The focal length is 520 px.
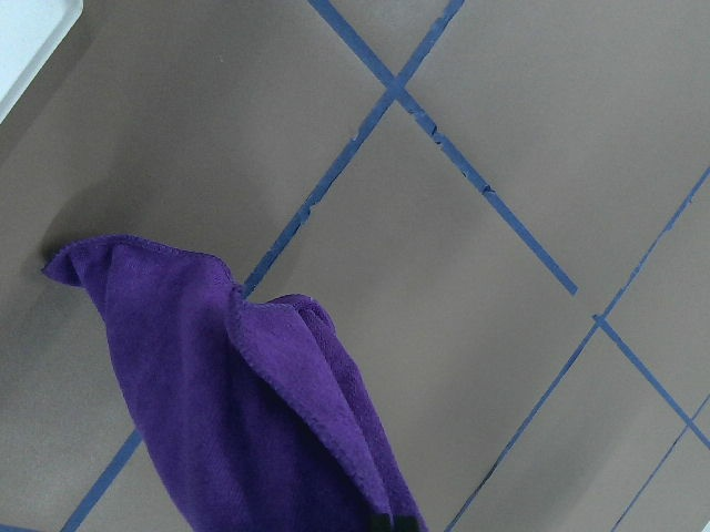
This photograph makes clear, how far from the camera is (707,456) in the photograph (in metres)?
0.964

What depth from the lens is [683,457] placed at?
0.904m

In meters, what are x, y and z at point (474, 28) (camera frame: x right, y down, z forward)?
(0.088, -0.180, 0.384)

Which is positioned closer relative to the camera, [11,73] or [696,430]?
[11,73]

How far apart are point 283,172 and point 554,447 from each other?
0.527 m

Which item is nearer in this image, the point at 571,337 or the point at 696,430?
the point at 571,337

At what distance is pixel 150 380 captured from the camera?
229 millimetres

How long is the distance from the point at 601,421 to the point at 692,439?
32.9cm

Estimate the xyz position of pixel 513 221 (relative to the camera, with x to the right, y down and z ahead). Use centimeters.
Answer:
(14.6, -4.4, 47.7)

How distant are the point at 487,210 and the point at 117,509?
1.242ft

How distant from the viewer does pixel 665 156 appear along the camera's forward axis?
56.0 centimetres

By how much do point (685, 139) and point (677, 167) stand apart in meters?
0.032

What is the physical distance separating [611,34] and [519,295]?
0.251m

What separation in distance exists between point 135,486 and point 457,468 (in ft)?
1.118

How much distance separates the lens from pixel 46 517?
1.152 ft

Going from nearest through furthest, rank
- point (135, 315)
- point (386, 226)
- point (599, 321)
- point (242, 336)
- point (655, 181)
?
point (242, 336), point (135, 315), point (386, 226), point (655, 181), point (599, 321)

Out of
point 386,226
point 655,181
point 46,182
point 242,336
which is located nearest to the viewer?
point 242,336

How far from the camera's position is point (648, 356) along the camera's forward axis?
701 millimetres

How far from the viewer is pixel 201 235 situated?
337 mm

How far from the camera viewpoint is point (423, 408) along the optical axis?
507 millimetres

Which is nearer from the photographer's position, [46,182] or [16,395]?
[46,182]

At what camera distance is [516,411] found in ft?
1.936

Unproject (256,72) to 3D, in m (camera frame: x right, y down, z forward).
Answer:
(-0.061, -0.121, 0.318)
